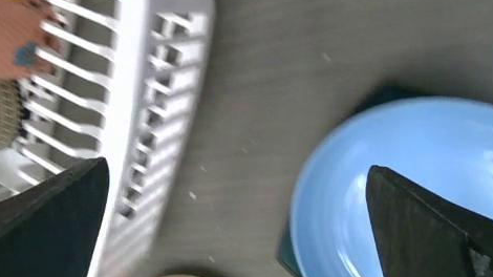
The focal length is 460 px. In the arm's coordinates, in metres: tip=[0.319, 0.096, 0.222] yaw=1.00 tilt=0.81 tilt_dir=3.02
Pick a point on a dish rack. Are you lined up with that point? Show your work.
Dish rack: at (111, 106)
Spot straight below the gripper: (356, 101)
Offset right in the image ≈ -0.104 m
Offset up in the image ≈ 0.008 m
Image right, in the arm's axes = (cos(yaw), sin(yaw)) = (cos(1.00), sin(1.00)) = (0.540, 0.841)
Image up, in the arm's axes = (-sin(yaw), cos(yaw)) = (-0.841, 0.540)
Move = offset right * image right + offset up * image up = -0.104 * (0.540, 0.841) + 0.008 * (-0.841, 0.540) = (-0.063, -0.083) m
New position = tip + move = (0.319, 0.096) + (-0.063, -0.083) = (0.256, 0.013) m
Length of the move = sqrt((-0.063)^2 + (-0.083)^2) = 0.104 m
Lined up (within 0.02 m)? 0.104 >= 0.02, so no
